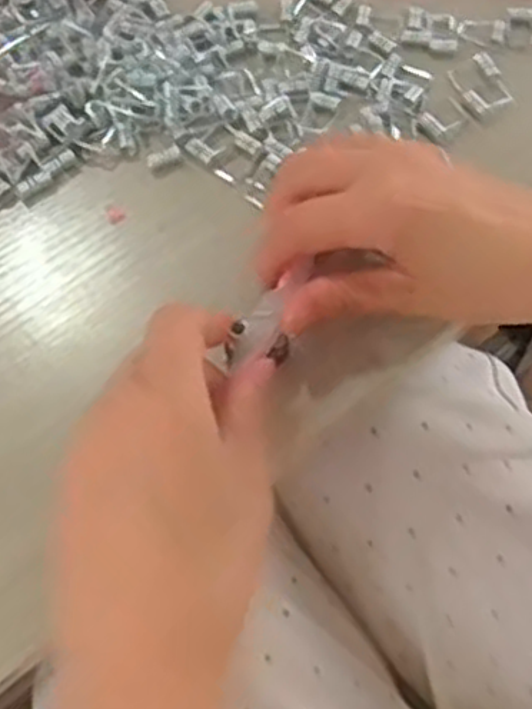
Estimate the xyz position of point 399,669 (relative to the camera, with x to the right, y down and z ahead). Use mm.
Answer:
(67, 149, 476)

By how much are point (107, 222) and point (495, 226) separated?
0.534 feet

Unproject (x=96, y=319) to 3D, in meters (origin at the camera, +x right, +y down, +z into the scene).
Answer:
(-0.065, -0.015, 0.374)

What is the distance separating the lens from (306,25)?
0.41 m

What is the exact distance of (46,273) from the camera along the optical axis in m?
0.38

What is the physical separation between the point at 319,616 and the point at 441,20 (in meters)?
0.27

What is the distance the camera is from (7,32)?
16.40 inches

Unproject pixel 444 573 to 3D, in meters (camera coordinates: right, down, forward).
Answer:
(0.078, 0.092, 0.414)

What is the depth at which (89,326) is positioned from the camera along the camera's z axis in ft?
1.22

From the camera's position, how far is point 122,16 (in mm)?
423

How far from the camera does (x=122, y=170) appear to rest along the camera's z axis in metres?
0.40

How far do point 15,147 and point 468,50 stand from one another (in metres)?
0.21

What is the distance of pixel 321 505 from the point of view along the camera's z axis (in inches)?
16.56

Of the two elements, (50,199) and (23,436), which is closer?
(23,436)

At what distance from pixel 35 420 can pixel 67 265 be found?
6.6 cm

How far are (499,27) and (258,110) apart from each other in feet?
0.41

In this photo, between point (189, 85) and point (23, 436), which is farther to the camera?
point (189, 85)

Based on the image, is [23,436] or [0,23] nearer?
[23,436]

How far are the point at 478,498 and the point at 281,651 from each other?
101 mm

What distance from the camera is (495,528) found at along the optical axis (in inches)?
16.09

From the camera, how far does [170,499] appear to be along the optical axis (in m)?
0.28
